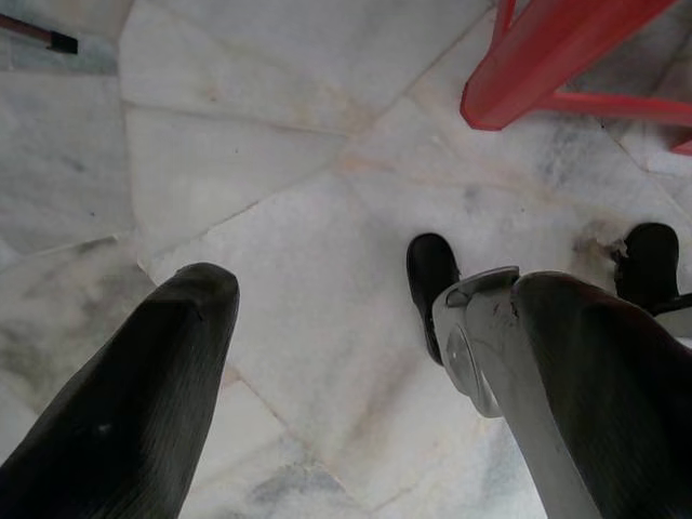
**Question:** Could you estimate how far the pale marble floor @ 281,184 is from the camera? Reply in plain English.
**Answer:** Relative to the camera, the pale marble floor @ 281,184 sits at a depth of 64.3cm.

**Question:** Estimate how far from the lens the spot at 579,344 is. Reply in plain English.
**Answer:** Looking through the camera, the spot at 579,344 is about 7.7cm away.

**Question:** In the actual world, the pale marble floor @ 281,184 is how far from the spot at 607,238? Reply in plain English.
**Answer:** Between the pale marble floor @ 281,184 and the spot at 607,238, the distance is 47.5cm.

**Question:** what's the real distance the spot at 119,84 to the spot at 267,260
Reply in plain English.
**Answer:** Between the spot at 119,84 and the spot at 267,260, the distance is 34.0cm.

**Question:** I want to know how far the spot at 607,238 is from the camera. Reply in plain English.
**Answer:** In camera coordinates, the spot at 607,238 has a depth of 62.6cm.

**Question:** Given 89cm, is the spot at 614,125 nearer the camera than that?
**Answer:** yes

**Question:** What's the range from the camera to the spot at 267,260? Reply in plain English.
**Answer:** The distance between the lens and the spot at 267,260 is 65.2cm.

